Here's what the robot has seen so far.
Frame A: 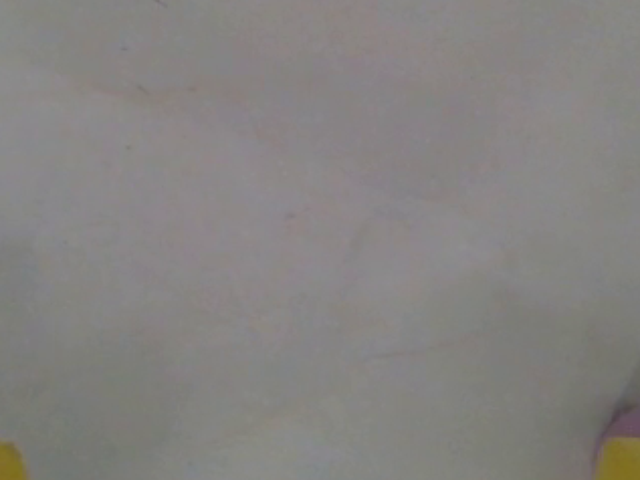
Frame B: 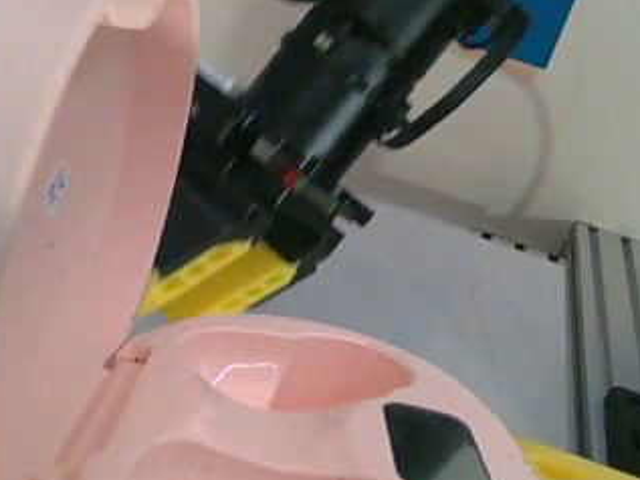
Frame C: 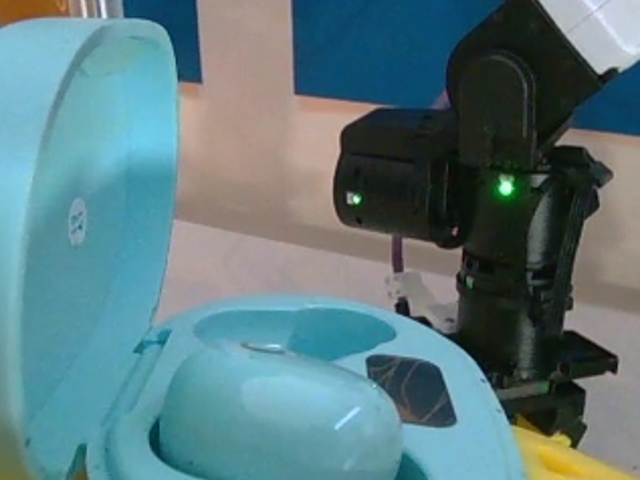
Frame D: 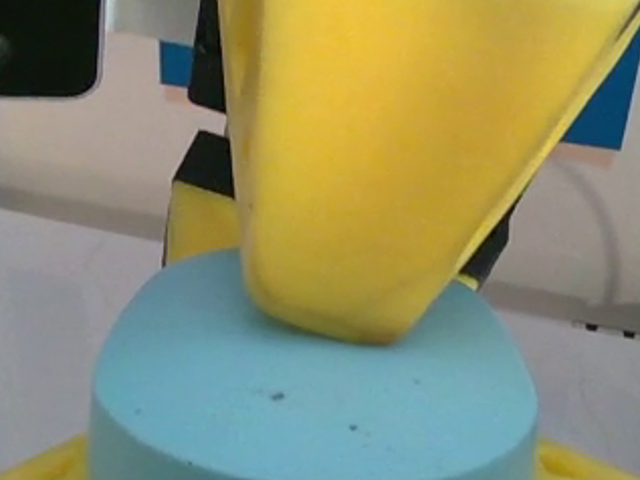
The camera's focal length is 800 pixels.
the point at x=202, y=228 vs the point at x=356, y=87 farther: point at x=202, y=228
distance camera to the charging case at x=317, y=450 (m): 0.060
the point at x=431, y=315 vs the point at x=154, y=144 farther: point at x=154, y=144
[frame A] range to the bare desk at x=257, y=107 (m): 0.212
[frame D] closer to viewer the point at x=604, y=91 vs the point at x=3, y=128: point at x=604, y=91
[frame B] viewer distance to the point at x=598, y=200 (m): 0.705
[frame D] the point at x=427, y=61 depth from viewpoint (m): 0.065
